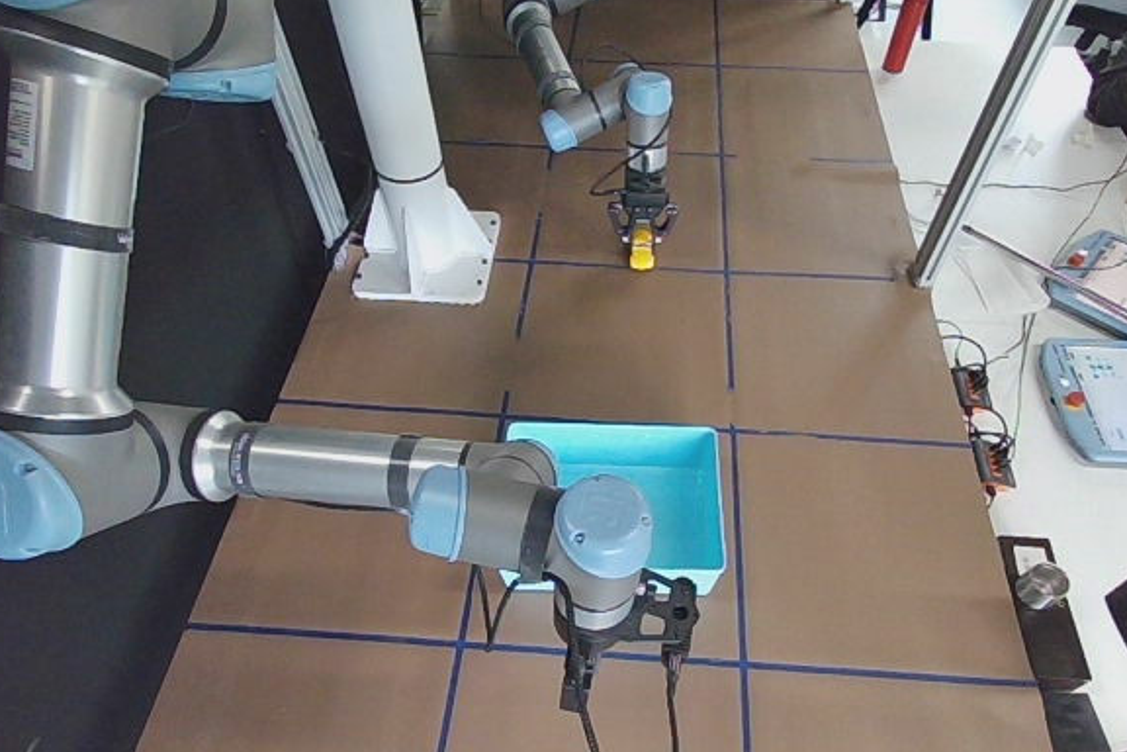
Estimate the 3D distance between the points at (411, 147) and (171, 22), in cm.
69.1
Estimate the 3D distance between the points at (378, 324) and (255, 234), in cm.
26.6
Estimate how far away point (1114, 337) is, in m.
1.482
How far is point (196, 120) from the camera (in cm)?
109.6
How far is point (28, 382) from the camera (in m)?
0.576
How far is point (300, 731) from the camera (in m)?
0.956
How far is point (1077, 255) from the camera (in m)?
1.608
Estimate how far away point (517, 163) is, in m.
1.679
